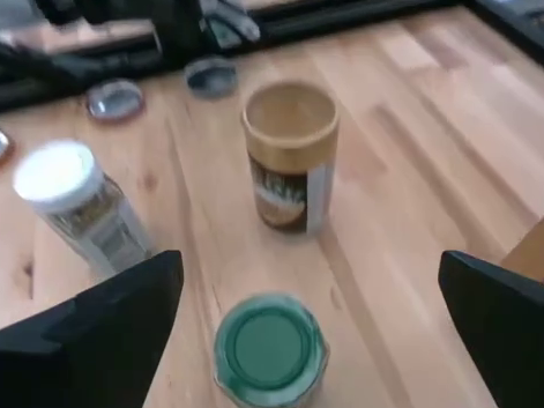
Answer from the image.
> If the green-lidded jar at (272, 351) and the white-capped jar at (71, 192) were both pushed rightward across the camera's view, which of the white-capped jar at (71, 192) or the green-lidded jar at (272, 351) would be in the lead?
the green-lidded jar
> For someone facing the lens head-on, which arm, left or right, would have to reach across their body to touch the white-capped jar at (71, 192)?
left
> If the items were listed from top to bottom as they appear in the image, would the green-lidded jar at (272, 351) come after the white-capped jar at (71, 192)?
yes
